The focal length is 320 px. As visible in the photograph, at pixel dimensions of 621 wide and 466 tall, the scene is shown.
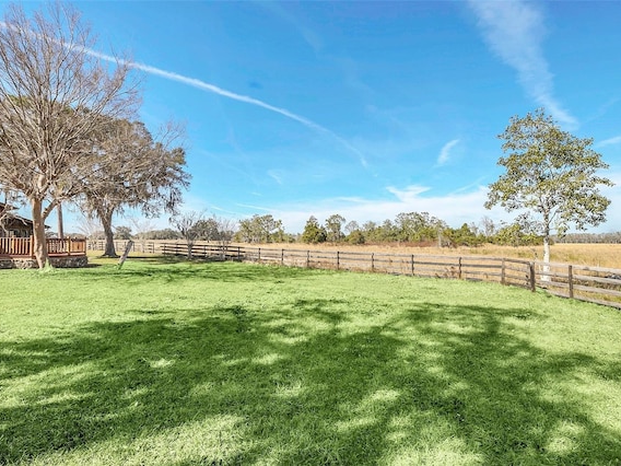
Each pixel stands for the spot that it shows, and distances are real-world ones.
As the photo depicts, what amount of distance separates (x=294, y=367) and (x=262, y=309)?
3.21 metres

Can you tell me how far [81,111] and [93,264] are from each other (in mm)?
10205

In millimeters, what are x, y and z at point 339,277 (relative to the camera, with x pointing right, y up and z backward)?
(1254, -1964, -14418)

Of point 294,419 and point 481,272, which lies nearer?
point 294,419

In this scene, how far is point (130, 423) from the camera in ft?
9.12

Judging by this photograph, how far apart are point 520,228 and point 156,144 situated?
19.2 m

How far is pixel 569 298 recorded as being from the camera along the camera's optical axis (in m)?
9.78

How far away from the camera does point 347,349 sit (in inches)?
191

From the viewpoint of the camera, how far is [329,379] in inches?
152

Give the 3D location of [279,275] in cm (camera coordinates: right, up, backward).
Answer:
(-146, -194, -1485)

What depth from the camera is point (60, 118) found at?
43.1ft

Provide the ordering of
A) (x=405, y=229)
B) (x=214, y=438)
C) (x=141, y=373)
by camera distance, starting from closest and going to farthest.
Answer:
(x=214, y=438) → (x=141, y=373) → (x=405, y=229)

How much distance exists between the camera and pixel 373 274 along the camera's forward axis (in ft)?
53.2

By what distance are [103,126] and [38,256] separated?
6808 millimetres

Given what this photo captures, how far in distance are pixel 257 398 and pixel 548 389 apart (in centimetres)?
331

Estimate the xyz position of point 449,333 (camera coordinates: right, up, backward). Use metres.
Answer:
(2.44, -1.76, -5.81)

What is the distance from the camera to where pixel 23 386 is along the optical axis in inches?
132

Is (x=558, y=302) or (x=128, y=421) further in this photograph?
(x=558, y=302)

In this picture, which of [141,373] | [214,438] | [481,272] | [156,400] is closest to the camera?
[214,438]

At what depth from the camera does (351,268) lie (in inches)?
712

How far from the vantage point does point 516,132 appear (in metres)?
15.3

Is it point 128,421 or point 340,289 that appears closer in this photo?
point 128,421

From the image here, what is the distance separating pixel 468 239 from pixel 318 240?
22.0 meters
